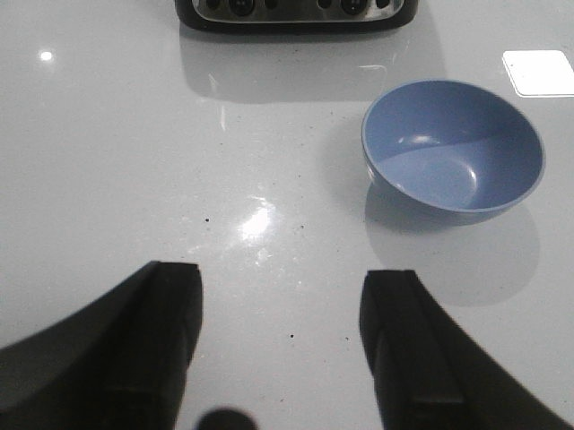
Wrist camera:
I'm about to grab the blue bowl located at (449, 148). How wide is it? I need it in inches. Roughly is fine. about 5 inches
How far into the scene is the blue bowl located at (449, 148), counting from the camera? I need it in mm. about 394 millimetres
